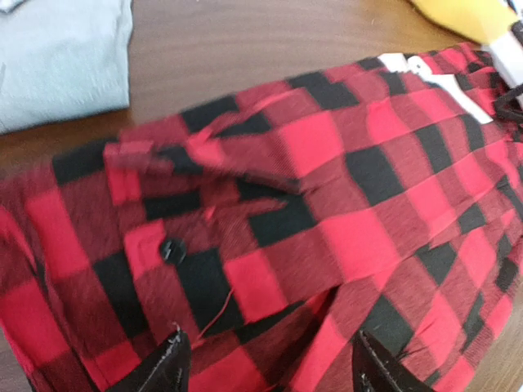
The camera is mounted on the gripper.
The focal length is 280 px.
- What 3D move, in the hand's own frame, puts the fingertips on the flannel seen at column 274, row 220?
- Right 0.2 cm; up 2.3 cm; forward 5.9 cm
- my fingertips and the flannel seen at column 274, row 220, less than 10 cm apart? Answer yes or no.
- Yes
